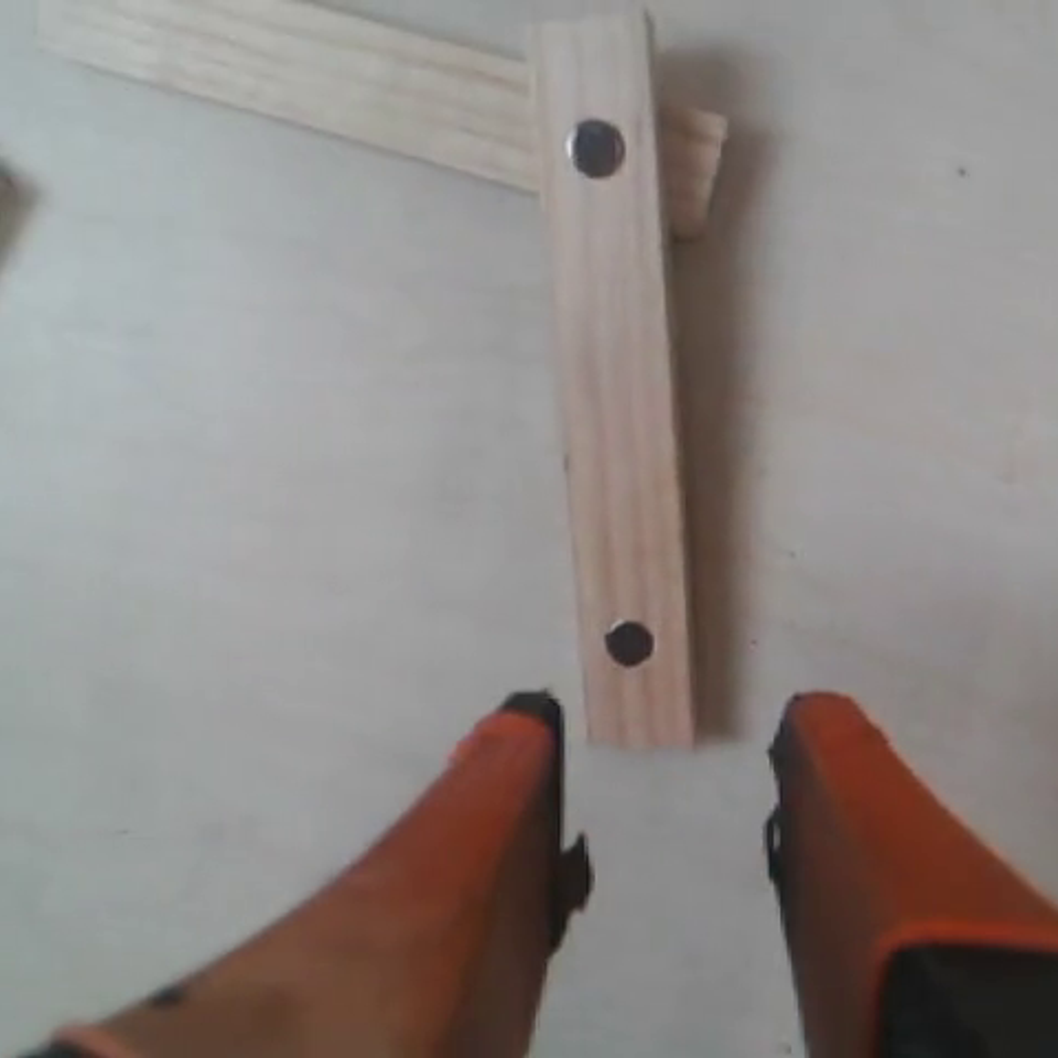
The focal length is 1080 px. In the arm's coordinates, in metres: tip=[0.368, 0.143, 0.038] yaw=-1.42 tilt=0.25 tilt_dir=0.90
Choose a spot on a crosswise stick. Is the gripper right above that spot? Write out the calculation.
Crosswise stick: pixel (289, 80)
Spot straight below the gripper: (733, 627)
Gap right in the picture ≈ -0.069 m
Gap up in the picture ≈ 0.082 m
Picture right, in the arm's axes = (cos(yaw), sin(yaw)) = (cos(-1.42), sin(-1.42)) = (0.150, -0.989)
Picture up, in the arm's axes = (-sin(yaw), cos(yaw)) = (0.989, 0.150)
Move = gap right · picture right + gap up · picture up = -0.069 · (0.150, -0.989) + 0.082 · (0.989, 0.150) = (0.071, 0.081) m
Goal = tip + move = (0.368, 0.143) + (0.071, 0.081) = (0.439, 0.224) m
Distance to move = √(0.071² + 0.081²) = 0.108 m
Lined up (within 0.02 m)? 0.108 ≥ 0.02, so no
